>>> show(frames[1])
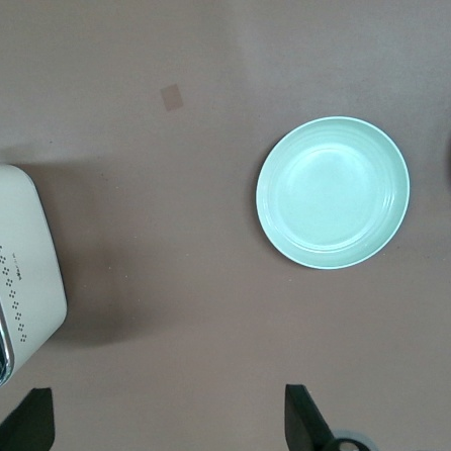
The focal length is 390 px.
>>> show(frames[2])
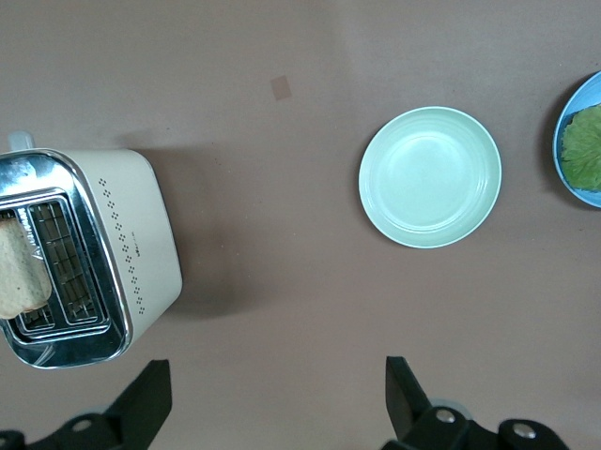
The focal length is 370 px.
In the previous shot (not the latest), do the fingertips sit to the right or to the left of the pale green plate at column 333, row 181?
Left

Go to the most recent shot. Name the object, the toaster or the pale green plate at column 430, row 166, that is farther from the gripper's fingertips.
The pale green plate

